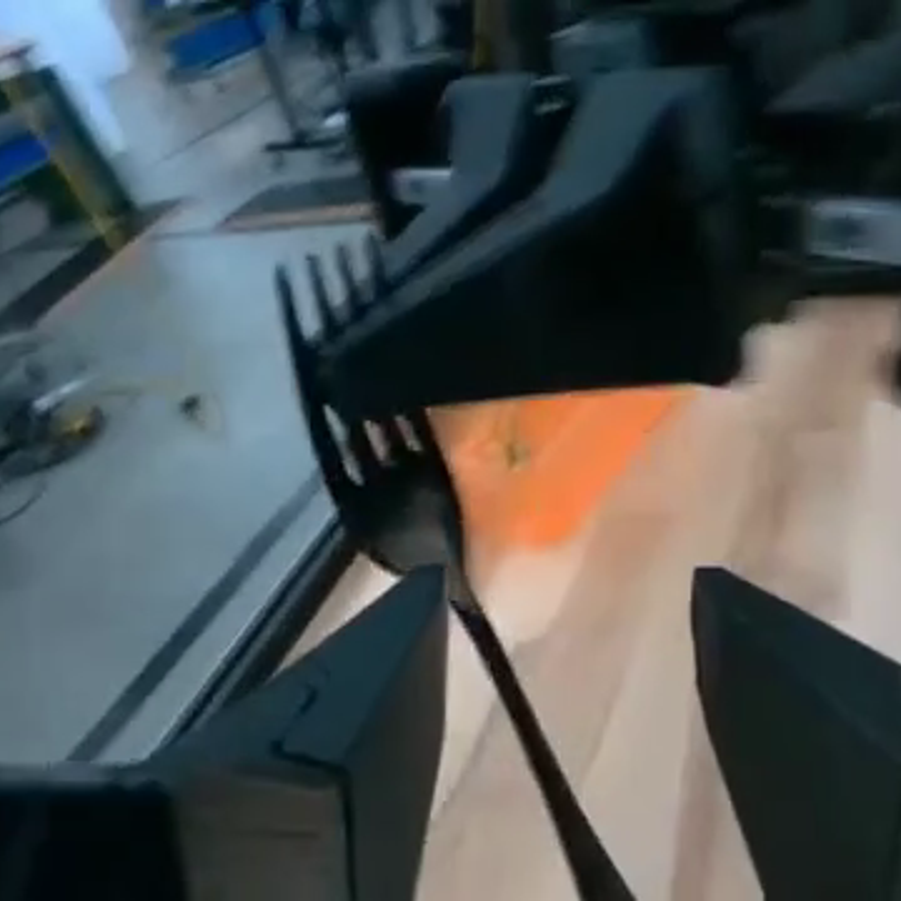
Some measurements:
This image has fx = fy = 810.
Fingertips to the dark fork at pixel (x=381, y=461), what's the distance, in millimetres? 53 mm.
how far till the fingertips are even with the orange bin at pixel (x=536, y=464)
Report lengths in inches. 11.5 in.
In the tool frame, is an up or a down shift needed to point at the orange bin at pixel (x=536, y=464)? Down.
